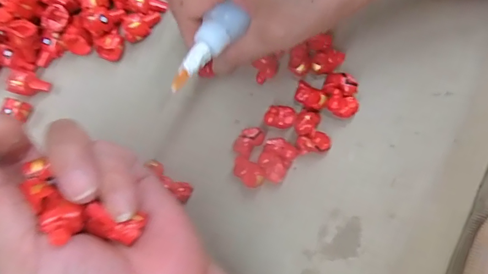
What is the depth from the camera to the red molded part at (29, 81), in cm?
28.3
